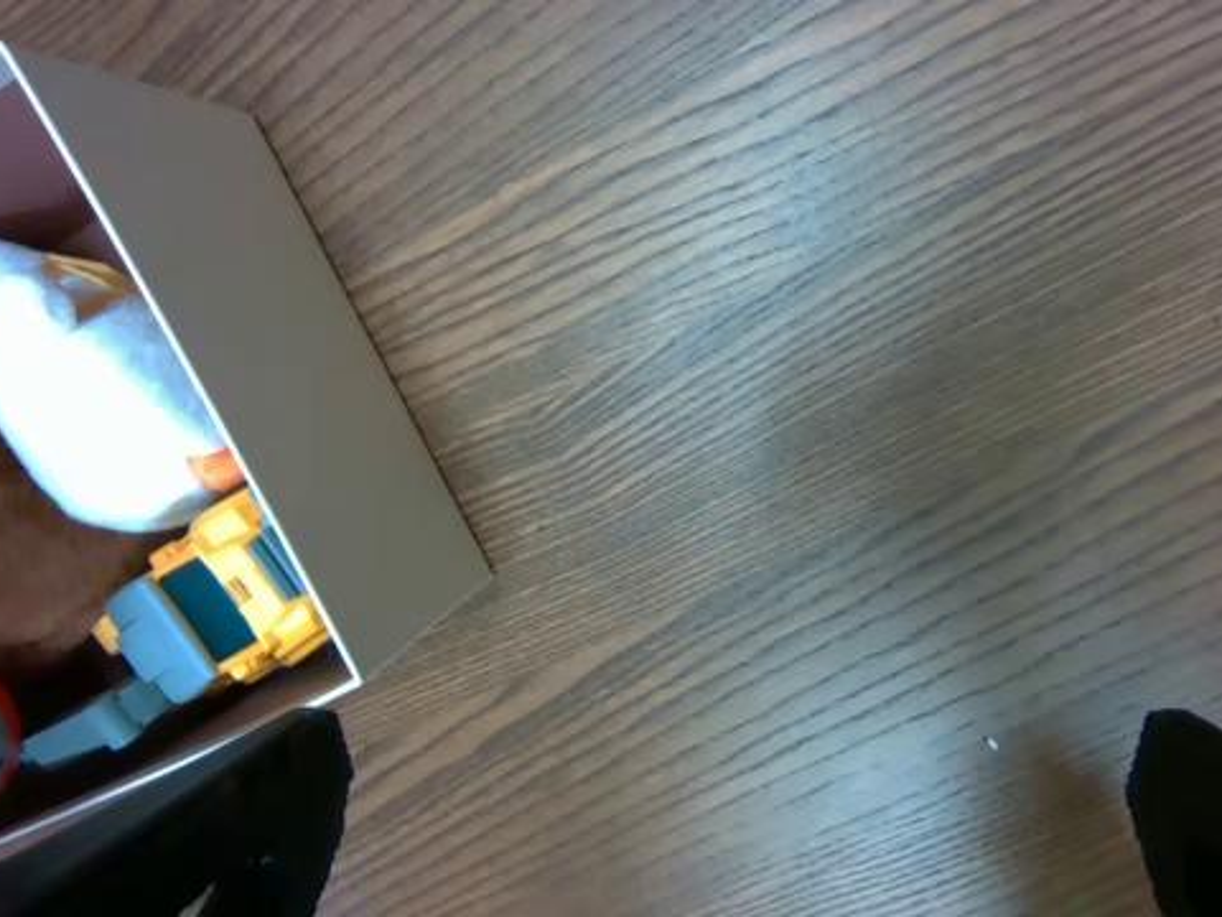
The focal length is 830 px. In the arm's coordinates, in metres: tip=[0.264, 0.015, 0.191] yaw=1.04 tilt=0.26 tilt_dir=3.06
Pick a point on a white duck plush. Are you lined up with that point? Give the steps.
White duck plush: at (39, 327)
Spot straight below the gripper: (794, 442)
Error right in the picture ≈ -0.230 m
Error up in the picture ≈ 0.042 m
Picture right, in the arm's axes = (cos(yaw), sin(yaw)) = (cos(1.04), sin(1.04)) = (0.506, 0.862)
Picture up, in the arm's axes = (-sin(yaw), cos(yaw)) = (-0.862, 0.506)
Move = error right × picture right + error up × picture up = -0.230 × (0.506, 0.862) + 0.042 × (-0.862, 0.506) = (-0.153, -0.177) m
Target = tip + move = (0.264, 0.015) + (-0.153, -0.177) = (0.111, -0.162) m
Distance to move = √((-0.153)² + (-0.177)²) = 0.234 m
Lined up (within 0.02 m)? 0.234 ≥ 0.02, so no
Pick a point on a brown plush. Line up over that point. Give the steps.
Brown plush: at (24, 571)
Spot straight below the gripper: (794, 442)
Error right in the picture ≈ -0.248 m
Error up in the picture ≈ -0.036 m
Picture right, in the arm's axes = (cos(yaw), sin(yaw)) = (cos(1.04), sin(1.04)) = (0.506, 0.862)
Picture up, in the arm's axes = (-sin(yaw), cos(yaw)) = (-0.862, 0.506)
Move = error right × picture right + error up × picture up = -0.248 × (0.506, 0.862) + (-0.036) × (-0.862, 0.506) = (-0.094, -0.232) m
Target = tip + move = (0.264, 0.015) + (-0.094, -0.232) = (0.170, -0.217) m
Distance to move = √((-0.094)² + (-0.232)²) = 0.250 m
Lined up to begin with (within 0.02 m)? 0.250 ≥ 0.02, so no
